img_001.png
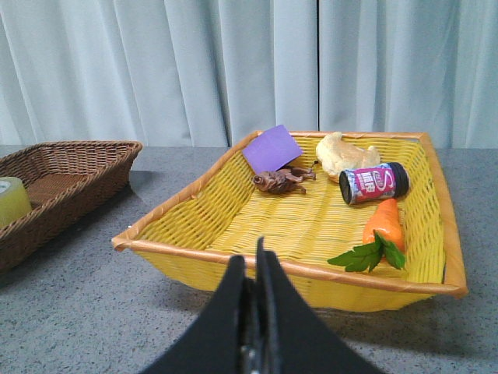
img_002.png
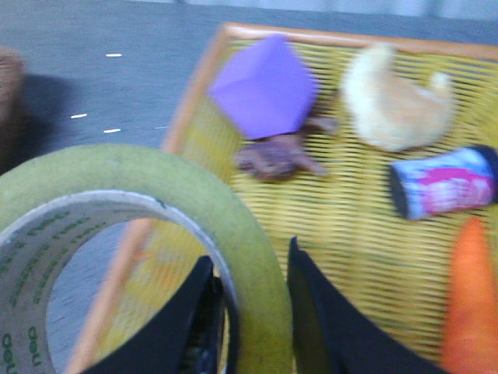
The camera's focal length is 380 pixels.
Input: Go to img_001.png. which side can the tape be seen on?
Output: left
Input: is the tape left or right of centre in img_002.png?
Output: left
